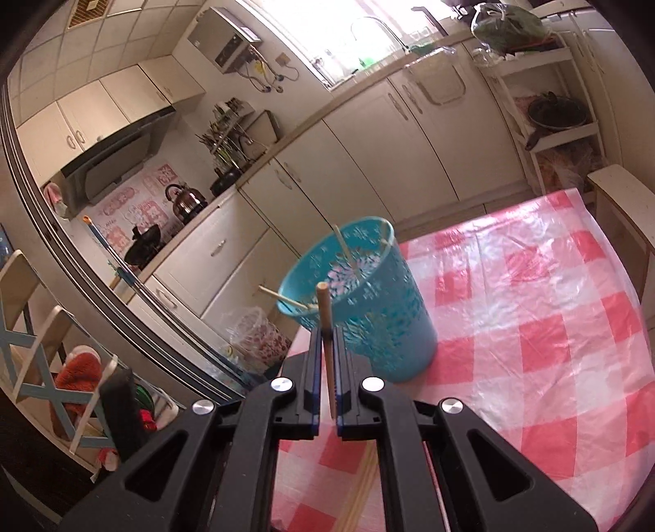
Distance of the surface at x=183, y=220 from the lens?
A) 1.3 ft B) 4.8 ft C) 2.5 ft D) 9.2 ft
B) 4.8 ft
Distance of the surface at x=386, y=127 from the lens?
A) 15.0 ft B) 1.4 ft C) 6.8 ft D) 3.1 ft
D) 3.1 ft
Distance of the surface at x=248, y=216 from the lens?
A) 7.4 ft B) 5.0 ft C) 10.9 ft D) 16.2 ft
B) 5.0 ft
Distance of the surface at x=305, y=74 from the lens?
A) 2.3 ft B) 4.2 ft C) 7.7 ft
B) 4.2 ft
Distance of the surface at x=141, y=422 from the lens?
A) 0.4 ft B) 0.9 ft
A) 0.4 ft
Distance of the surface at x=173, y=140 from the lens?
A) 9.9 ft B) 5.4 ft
B) 5.4 ft
